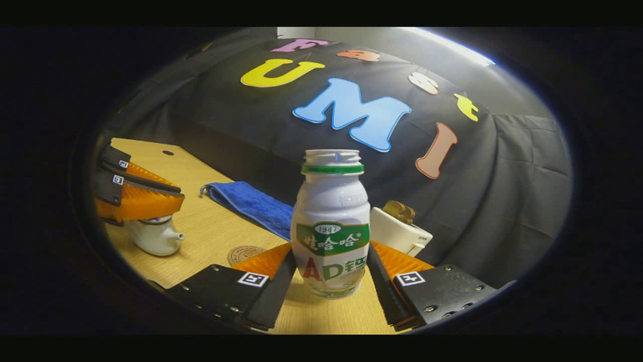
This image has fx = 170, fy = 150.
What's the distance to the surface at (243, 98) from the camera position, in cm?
52.3
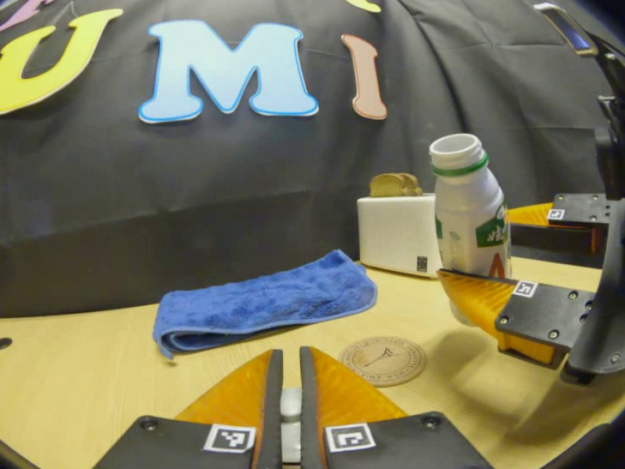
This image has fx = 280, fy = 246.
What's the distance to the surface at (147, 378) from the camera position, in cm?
22.7
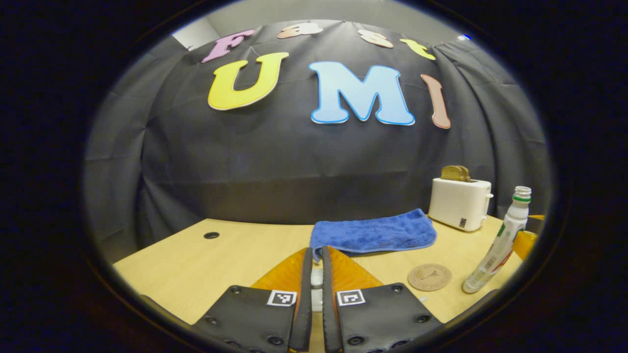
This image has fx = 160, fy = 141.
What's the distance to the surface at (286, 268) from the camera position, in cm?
9.7
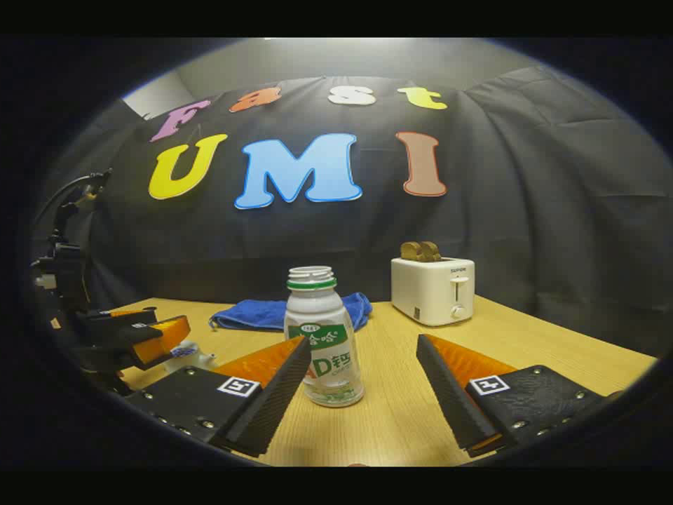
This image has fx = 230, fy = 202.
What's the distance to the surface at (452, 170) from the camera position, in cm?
66.0
